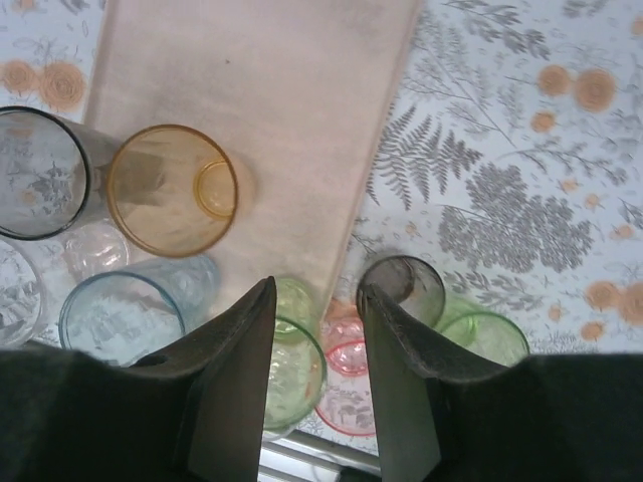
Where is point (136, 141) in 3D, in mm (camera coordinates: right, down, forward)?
(-116, -61, 243)

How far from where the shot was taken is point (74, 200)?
254 millimetres

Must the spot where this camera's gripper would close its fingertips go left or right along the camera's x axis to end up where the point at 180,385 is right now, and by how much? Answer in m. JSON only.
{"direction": "left", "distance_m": 0.017}

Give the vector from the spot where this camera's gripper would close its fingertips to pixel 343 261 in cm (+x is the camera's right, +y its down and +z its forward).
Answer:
(2.1, 0.3, 24.5)

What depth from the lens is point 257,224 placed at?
15.26 inches

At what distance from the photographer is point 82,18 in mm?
363

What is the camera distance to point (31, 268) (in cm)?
39.7

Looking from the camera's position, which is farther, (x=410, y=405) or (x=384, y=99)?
(x=384, y=99)

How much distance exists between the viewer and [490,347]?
0.38 meters

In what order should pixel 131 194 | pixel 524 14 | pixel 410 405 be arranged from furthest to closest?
1. pixel 524 14
2. pixel 131 194
3. pixel 410 405

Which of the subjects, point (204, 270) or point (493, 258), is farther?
point (493, 258)

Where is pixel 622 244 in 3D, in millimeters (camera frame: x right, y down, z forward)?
(301, 5, 394)

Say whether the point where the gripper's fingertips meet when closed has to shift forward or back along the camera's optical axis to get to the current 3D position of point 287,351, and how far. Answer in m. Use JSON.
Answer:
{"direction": "forward", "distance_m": 0.113}

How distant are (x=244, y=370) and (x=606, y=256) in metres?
0.43

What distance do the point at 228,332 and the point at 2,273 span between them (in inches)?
16.95

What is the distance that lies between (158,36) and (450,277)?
14.28 inches

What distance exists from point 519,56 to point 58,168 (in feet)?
1.31

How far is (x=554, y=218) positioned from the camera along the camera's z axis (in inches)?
15.35

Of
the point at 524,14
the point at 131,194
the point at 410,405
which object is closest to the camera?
the point at 410,405

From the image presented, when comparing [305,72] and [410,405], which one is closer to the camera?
[410,405]

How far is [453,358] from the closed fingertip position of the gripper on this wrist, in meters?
0.08

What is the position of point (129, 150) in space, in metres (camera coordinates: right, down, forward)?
(-0.121, -0.055, 0.244)

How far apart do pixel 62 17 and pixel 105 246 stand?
216 mm

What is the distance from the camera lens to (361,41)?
364mm

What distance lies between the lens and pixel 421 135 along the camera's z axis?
379 millimetres

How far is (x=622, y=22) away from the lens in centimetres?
36.4

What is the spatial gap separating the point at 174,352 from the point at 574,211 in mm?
419
